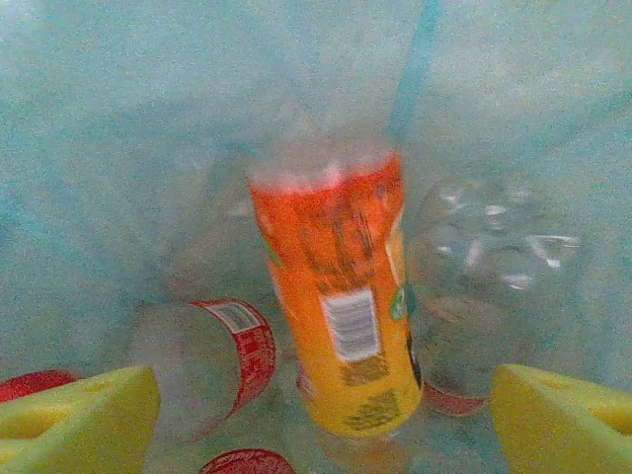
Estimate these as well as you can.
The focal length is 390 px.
Input: Which has more distance from the camera: the point at (571,445) or the point at (498,408)?
Output: point at (498,408)
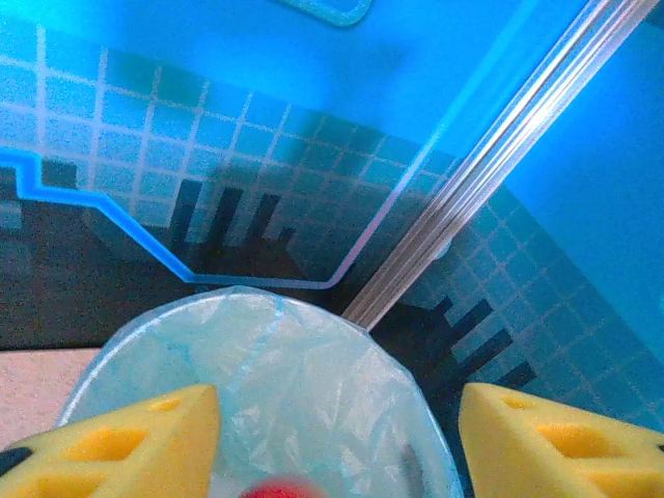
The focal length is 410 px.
Input: Which has more distance from the camera: the point at (79,274) or the point at (452,252)?
Output: point at (452,252)
